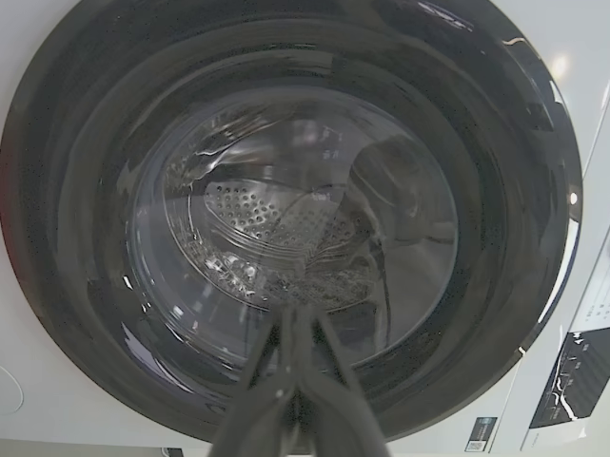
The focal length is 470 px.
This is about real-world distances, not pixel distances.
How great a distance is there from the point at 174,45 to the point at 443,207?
0.832 ft

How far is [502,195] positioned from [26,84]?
1.263 feet

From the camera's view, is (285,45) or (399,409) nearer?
(285,45)

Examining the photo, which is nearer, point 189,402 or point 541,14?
point 541,14

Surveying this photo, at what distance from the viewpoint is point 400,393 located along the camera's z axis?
483 millimetres

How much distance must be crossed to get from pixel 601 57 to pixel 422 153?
0.515 feet

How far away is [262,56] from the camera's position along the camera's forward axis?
36.9 centimetres

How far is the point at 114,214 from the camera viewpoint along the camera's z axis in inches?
17.05

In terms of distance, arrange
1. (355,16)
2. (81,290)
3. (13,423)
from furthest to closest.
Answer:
(13,423) → (81,290) → (355,16)

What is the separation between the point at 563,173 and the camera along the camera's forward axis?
0.380m

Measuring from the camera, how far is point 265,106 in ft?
1.341

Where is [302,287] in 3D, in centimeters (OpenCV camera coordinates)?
(-0.3, 6.5, 50.7)

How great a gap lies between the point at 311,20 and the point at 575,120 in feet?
0.769

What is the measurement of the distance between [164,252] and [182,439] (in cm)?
28.0

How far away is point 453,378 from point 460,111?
0.265 meters

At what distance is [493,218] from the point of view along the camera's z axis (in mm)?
400

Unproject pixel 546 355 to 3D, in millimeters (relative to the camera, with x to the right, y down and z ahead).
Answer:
(274, 144, 515)

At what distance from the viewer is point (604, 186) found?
16.83 inches

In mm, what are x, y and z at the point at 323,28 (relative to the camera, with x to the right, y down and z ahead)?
(13, -141, 347)

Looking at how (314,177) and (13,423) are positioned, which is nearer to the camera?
(314,177)

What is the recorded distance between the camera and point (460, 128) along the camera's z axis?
14.56 inches

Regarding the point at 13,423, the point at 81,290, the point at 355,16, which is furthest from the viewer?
the point at 13,423

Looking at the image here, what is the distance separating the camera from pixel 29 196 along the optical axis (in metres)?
0.403
